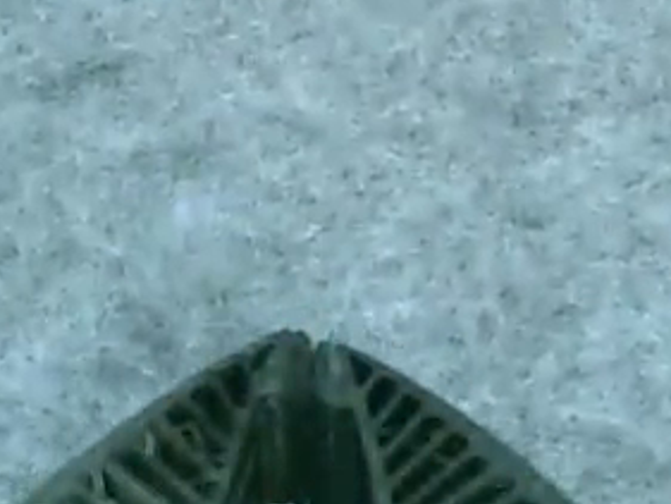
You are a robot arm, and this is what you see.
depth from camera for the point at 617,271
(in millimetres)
154 mm
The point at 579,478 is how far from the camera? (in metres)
0.148 m
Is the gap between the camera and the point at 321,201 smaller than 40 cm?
Yes
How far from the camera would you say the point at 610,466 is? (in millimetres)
147 mm
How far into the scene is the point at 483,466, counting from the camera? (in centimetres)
10.4 cm
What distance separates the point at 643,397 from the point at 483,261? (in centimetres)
2.9 cm
